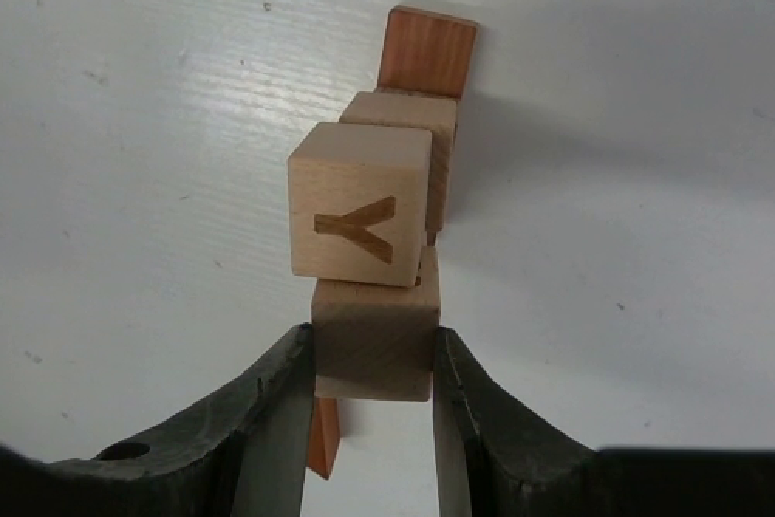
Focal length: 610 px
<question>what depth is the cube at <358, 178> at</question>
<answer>About 133 millimetres from the camera.</answer>
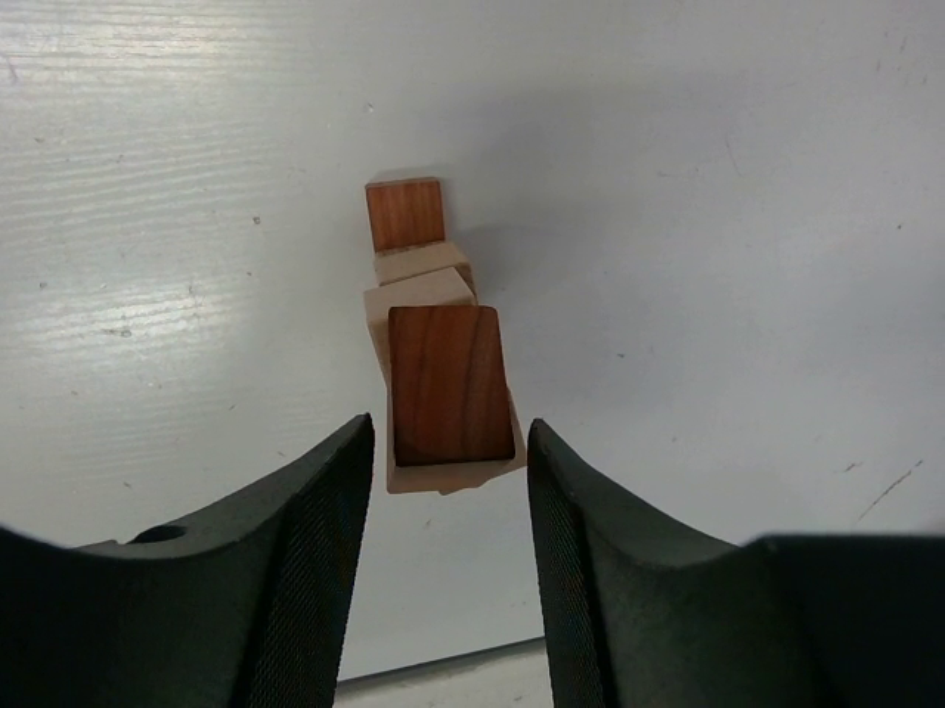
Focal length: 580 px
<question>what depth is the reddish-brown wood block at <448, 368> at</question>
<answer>About 147 millimetres from the camera.</answer>
